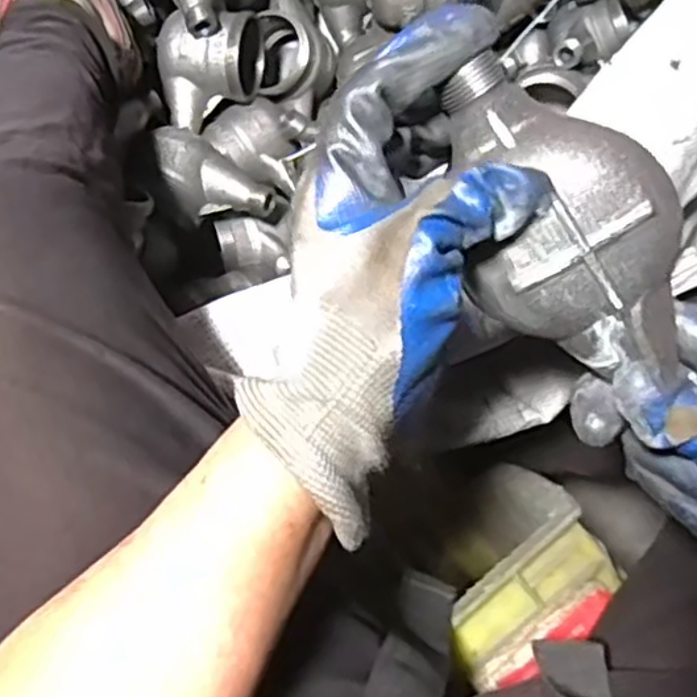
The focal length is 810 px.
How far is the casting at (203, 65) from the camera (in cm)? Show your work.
Endpoints: (179, 11), (179, 128)
Real size ≈ 10.2 cm
Size in pixels = 128 - 11 = 117 px
Depth = focal length × real size / size in pixels = 810 × 10.2 / 117 = 70.6 cm
